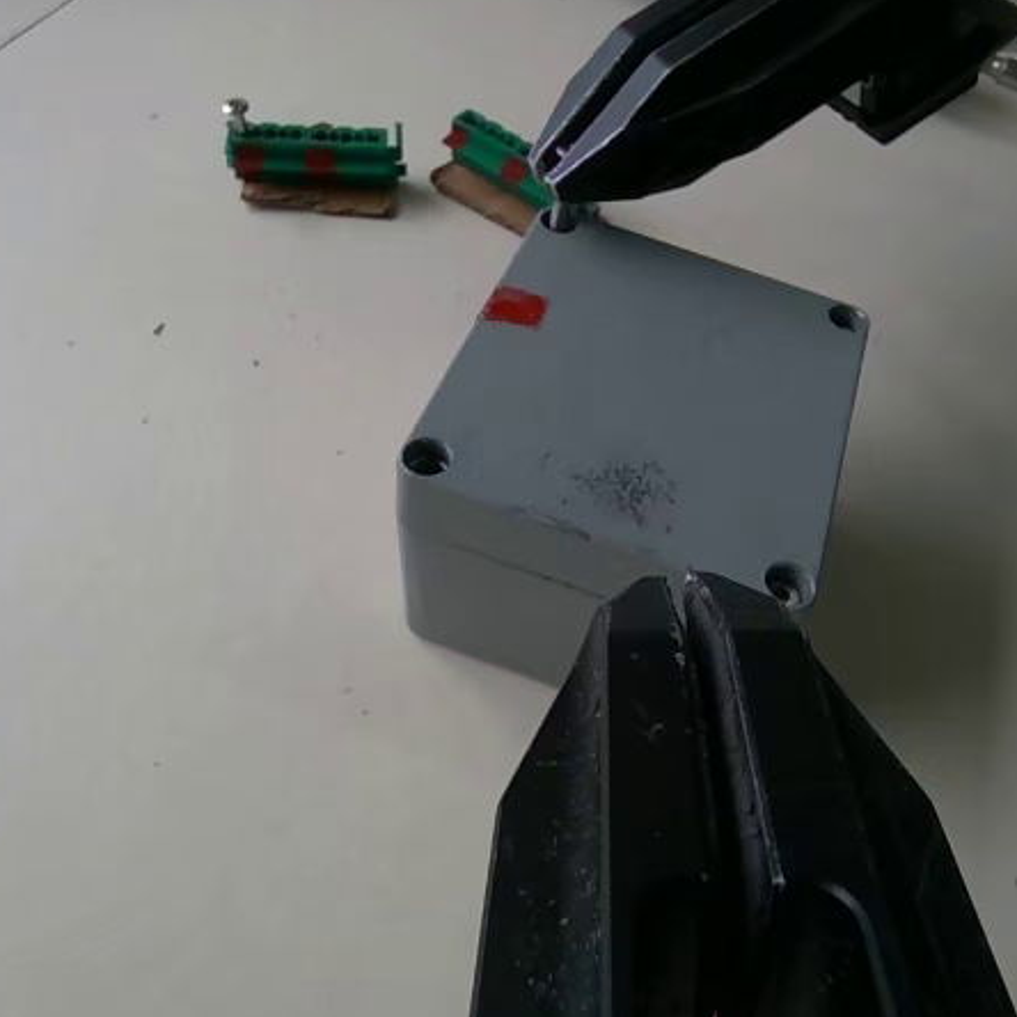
(1) What width must the gripper clear to close on the lid (centimetres)? No need to be exact.
Solution: 7
